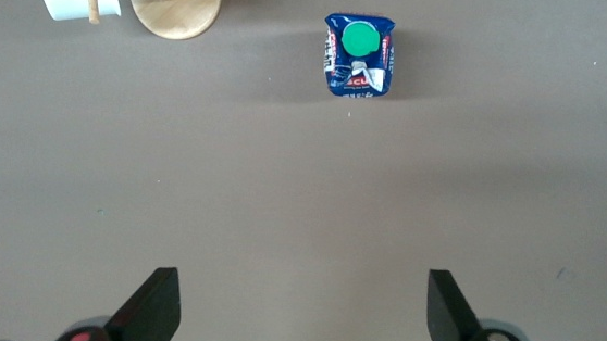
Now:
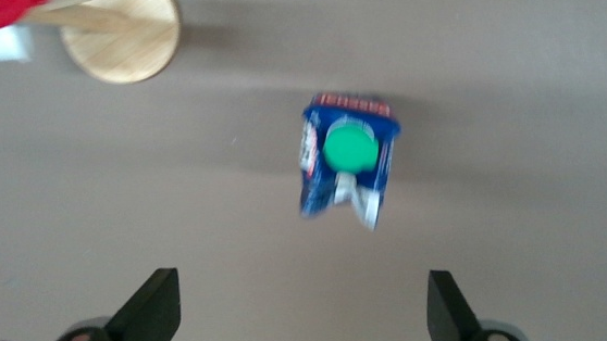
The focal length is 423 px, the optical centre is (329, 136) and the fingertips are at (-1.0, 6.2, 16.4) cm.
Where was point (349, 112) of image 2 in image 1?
[357, 17]
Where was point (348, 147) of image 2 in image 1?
[358, 36]
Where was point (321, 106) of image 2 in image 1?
[337, 14]
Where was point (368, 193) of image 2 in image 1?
[375, 70]
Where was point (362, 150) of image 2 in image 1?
[368, 39]
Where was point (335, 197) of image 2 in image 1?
[352, 75]
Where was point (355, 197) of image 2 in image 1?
[366, 72]
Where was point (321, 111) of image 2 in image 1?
[337, 18]
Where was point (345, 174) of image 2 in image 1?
[358, 61]
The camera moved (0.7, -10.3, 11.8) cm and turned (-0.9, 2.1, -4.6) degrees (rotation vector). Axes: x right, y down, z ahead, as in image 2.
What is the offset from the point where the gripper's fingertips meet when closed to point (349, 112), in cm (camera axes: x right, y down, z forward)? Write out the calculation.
Match in image 1: (357, 17)
Lens distortion: small
With the camera's turn undone = (357, 17) rotated by (0.9, -2.1, 4.6) degrees = (351, 12)
Shift in y = 12 - 112 = -100 px
Pixels from centre = 12 - 136 = -124 px
Depth = (focal length × move down - pixels from centre × move ahead) / shift = (423 × (-10.3) - (-124) × 11.8) / (-100) = (-4356.9 - (-1463.2)) / (-100) = -2893.7 / (-100) = 28.9 cm
Right of the camera = (x - centre x) × depth / focal length = (349 - 329) × 28.9 / 423 = 1.4 cm
Down from the camera = (y - centre y) × depth / focal length = (112 - 136) × 28.9 / 423 = -1.6 cm
Offset = (right, down, depth) - fingertips = (1.4, -1.6, 28.9) - (-1.0, 6.2, 16.4) = (2.4, -7.8, 12.5) cm
Between the fingers? no
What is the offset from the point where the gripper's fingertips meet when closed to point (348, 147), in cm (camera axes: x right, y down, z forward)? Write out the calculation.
Match in image 1: (358, 36)
Lens distortion: small
With the camera's turn undone = (358, 36) rotated by (0.9, -2.1, 4.6) degrees = (351, 31)
Shift in y = 31 - 147 = -116 px
Pixels from centre = 31 - 136 = -105 px
Depth = (focal length × move down - pixels from centre × move ahead) / shift = (423 × (-10.3) - (-105) × 11.8) / (-116) = (-4356.9 - (-1239)) / (-116) = -3117.9 / (-116) = 26.9 cm
Right of the camera = (x - centre x) × depth / focal length = (348 - 329) × 26.9 / 423 = 1.2 cm
Down from the camera = (y - centre y) × depth / focal length = (147 - 136) × 26.9 / 423 = 0.7 cm
Offset = (right, down, depth) - fingertips = (1.2, 0.7, 26.9) - (-1.0, 6.2, 16.4) = (2.2, -5.5, 10.5) cm
Between the fingers? no
